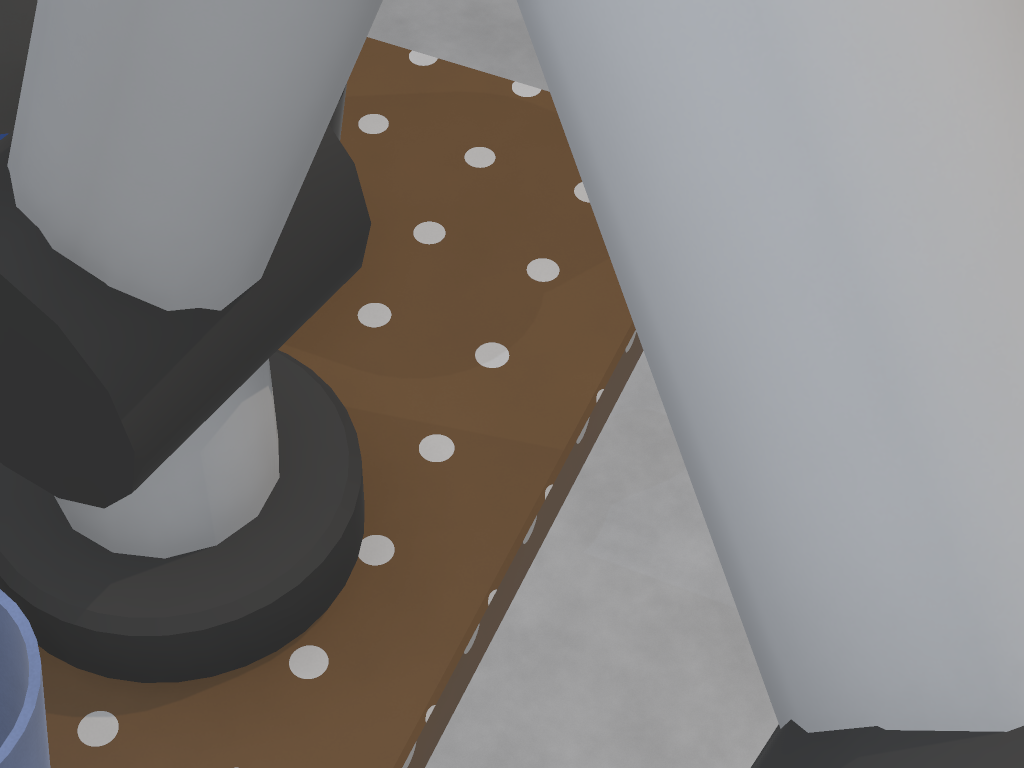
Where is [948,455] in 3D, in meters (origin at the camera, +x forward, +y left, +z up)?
(0.242, -0.058, -0.010)

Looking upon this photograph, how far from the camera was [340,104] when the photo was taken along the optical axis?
0.624 m

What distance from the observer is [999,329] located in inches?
9.42

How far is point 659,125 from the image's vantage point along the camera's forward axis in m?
0.246

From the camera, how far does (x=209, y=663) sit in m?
0.569

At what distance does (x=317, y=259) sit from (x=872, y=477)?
293mm

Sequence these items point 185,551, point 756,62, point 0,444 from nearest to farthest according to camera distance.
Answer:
point 756,62 → point 0,444 → point 185,551

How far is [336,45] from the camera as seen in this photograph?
1.286 feet

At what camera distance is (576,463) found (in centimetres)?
66.2

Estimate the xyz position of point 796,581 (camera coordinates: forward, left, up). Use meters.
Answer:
(0.258, -0.040, -0.028)

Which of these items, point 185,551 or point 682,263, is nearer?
point 682,263

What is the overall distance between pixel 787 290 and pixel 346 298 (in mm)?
457

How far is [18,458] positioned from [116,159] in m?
0.135

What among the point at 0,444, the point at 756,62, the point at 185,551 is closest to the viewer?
the point at 756,62

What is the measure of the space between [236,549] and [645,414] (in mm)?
1015

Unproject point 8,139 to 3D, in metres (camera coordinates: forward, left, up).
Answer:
(0.494, 0.137, 0.067)

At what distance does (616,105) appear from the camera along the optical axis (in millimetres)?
251

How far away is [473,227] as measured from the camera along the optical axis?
28.19 inches

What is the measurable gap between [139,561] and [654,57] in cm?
36.4

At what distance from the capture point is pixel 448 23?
6.259 feet

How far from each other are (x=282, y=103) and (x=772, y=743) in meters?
0.192

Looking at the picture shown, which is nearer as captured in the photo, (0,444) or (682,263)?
(682,263)
